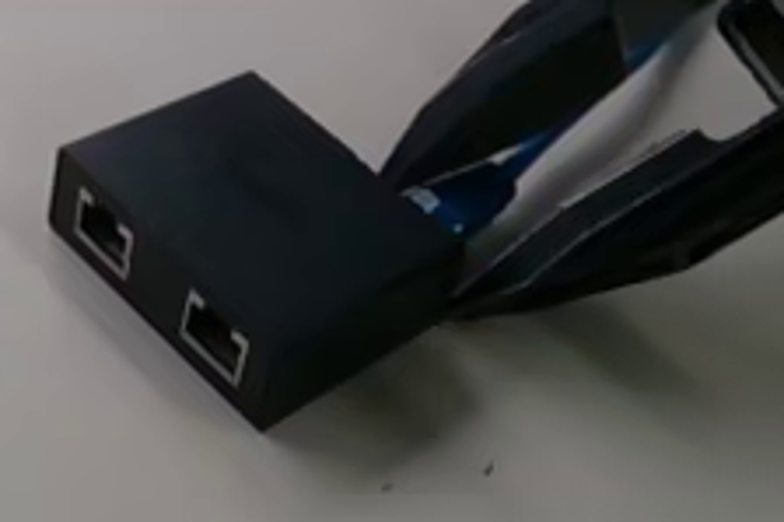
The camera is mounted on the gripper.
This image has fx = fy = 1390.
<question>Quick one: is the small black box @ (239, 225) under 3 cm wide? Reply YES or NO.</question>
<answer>NO</answer>
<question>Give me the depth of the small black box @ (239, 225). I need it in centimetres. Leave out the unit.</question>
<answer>22.6</answer>
